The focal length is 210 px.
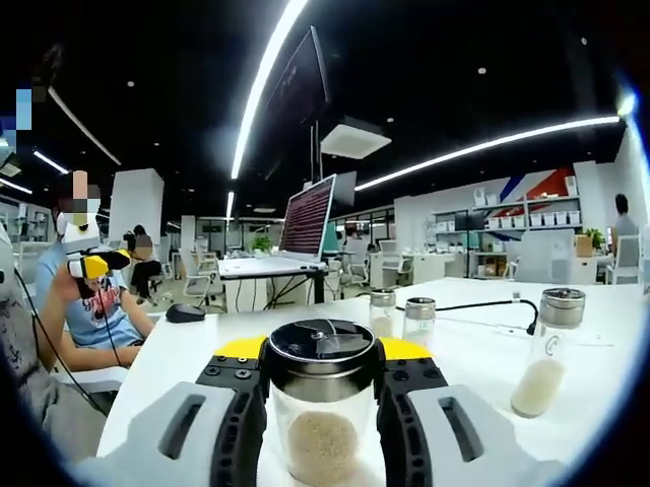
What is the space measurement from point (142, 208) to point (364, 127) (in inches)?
171.81

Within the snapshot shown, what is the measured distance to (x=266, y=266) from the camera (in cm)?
56.2

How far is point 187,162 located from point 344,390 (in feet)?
16.027

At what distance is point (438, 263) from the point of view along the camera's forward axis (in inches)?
116.91

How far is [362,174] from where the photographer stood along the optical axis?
4.619 m

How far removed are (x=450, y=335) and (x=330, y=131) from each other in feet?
10.052

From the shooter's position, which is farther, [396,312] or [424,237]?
[424,237]

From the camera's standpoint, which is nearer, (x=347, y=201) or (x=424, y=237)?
(x=347, y=201)

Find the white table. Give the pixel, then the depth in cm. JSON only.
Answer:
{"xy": [477, 355], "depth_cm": 22.8}

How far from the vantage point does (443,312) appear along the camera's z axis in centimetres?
45.5

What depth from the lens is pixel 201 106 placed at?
2128 millimetres

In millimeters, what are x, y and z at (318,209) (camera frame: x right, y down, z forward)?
(-13, -94, 604)

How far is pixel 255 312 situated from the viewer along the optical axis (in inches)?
20.06

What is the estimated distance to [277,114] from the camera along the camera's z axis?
70.5cm

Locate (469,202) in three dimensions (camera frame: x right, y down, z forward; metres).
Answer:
(3.499, -0.957, 4.186)

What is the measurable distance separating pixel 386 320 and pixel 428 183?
17.392 ft

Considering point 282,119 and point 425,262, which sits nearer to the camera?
point 282,119

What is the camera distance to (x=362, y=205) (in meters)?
5.371

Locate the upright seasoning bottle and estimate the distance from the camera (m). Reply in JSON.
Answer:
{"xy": [322, 412], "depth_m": 0.077}
